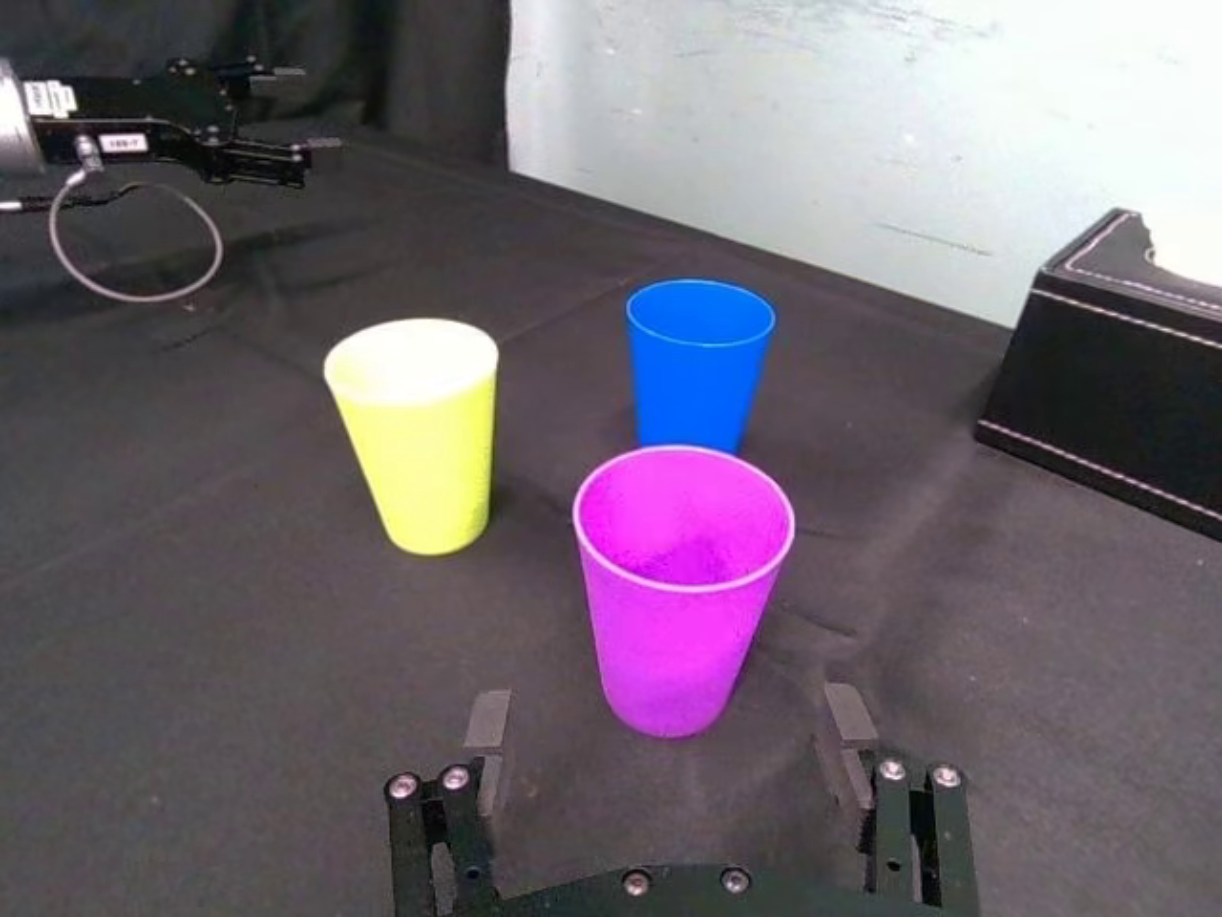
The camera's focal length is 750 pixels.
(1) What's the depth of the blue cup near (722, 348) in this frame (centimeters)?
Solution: 29.9 centimeters
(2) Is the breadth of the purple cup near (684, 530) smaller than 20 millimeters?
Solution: no
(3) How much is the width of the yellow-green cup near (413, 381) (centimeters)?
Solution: 5.2 centimeters
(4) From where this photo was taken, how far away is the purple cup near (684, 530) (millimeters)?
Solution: 258 millimeters
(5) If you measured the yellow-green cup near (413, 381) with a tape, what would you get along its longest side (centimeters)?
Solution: 9.5 centimeters
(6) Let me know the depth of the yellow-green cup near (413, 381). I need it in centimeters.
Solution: 31.3 centimeters
